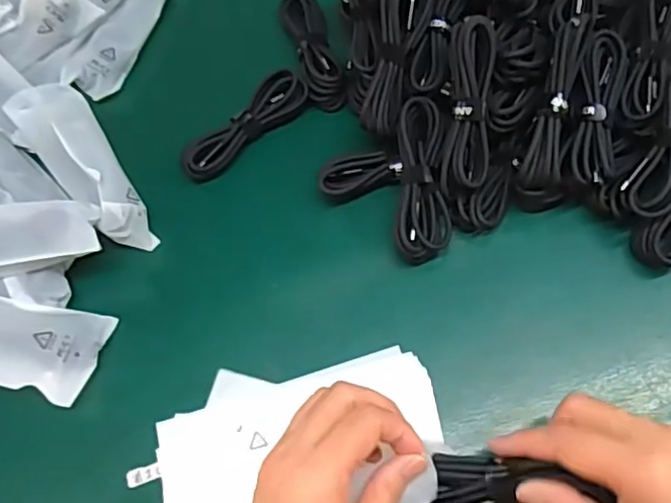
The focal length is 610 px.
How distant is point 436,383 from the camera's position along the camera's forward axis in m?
0.378

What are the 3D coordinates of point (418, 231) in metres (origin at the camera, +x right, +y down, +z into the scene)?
(0.056, -0.013, 0.399)

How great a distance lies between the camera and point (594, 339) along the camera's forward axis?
0.380 m

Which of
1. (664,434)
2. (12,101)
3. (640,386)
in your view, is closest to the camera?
(664,434)

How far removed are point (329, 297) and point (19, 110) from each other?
0.270 m

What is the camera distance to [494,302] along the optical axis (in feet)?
1.319

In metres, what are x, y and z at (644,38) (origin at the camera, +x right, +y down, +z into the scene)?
(0.214, -0.147, 0.407)

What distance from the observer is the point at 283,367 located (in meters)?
0.392

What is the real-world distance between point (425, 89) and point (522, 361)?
19.7cm

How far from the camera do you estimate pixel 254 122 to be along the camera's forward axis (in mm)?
457

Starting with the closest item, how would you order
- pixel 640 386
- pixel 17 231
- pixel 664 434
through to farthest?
pixel 664 434 → pixel 640 386 → pixel 17 231

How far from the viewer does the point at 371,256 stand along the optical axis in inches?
16.75

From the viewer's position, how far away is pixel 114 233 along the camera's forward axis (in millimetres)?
423

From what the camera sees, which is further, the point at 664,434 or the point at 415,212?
the point at 415,212

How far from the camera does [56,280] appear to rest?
422 millimetres

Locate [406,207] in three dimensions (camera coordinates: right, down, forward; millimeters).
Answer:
(47, -29, 399)

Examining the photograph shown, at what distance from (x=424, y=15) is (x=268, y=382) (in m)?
0.270

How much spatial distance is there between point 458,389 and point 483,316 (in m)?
0.053

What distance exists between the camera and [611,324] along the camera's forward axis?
38.3 centimetres

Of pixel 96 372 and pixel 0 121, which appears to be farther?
pixel 0 121

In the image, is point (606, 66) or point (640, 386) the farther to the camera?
point (606, 66)

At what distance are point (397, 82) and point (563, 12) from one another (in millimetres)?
125

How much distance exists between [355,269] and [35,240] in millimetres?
207
